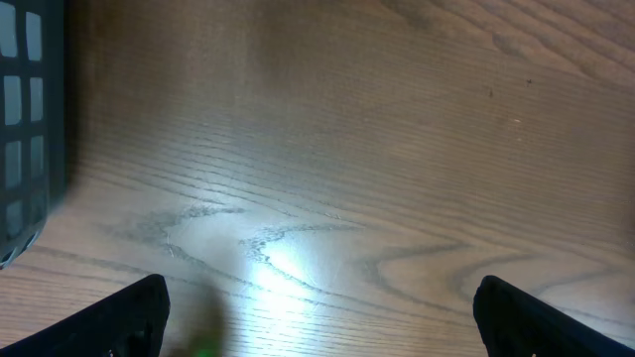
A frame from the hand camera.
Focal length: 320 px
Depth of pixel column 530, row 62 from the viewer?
0.289 m from the camera.
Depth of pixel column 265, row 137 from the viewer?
0.270 m from the camera.
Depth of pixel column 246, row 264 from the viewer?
0.296 m from the camera.
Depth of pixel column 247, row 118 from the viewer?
0.264 m from the camera.
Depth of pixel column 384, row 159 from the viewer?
0.291 m from the camera.
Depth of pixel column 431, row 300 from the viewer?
0.336 m from the camera.
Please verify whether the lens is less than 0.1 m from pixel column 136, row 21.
no
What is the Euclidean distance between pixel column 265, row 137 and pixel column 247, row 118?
Around 0.021 m, point to point.
